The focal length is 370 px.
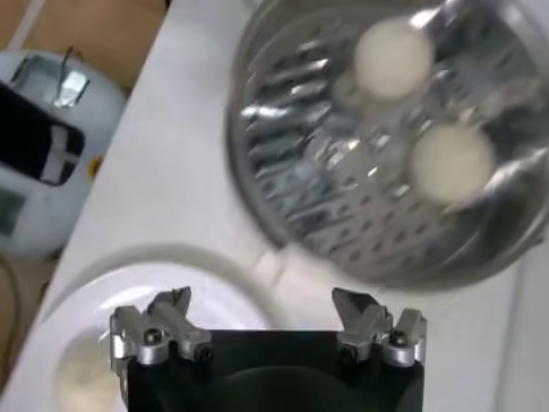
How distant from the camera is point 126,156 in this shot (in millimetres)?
489

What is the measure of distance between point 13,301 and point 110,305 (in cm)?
92.6

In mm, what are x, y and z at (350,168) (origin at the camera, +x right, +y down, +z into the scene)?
(75, -38, 376)

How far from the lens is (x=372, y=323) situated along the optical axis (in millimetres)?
170

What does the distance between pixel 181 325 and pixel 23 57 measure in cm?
119.0

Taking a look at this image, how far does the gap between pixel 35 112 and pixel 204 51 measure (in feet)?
1.941

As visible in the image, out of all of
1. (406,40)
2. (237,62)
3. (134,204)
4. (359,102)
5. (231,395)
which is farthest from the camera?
(134,204)

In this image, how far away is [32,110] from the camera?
2.812ft

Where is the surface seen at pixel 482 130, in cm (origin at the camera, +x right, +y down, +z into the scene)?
(21.4, -7.8, 39.9)

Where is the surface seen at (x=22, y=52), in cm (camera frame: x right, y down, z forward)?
(-73.0, -44.4, 101.1)

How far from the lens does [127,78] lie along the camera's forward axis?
50.62 inches

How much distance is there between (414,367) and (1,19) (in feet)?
5.555

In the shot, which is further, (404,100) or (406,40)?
(404,100)

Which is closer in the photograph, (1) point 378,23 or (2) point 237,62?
(2) point 237,62

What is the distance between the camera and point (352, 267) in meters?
0.363

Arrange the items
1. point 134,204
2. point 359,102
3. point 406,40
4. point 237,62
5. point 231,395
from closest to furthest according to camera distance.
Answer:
1. point 231,395
2. point 237,62
3. point 406,40
4. point 359,102
5. point 134,204

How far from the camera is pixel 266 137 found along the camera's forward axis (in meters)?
0.369

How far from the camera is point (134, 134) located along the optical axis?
497 millimetres

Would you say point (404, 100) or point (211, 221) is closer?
point (404, 100)

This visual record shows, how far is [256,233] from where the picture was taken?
0.499 m

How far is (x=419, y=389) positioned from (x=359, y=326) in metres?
0.034

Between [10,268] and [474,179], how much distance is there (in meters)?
1.298

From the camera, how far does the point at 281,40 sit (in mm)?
386
